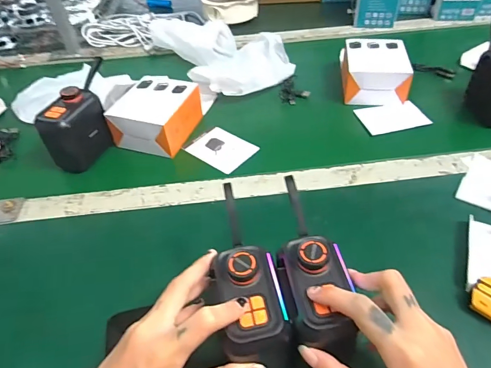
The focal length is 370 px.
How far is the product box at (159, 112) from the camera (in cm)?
56.6
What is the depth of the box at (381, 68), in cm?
62.5
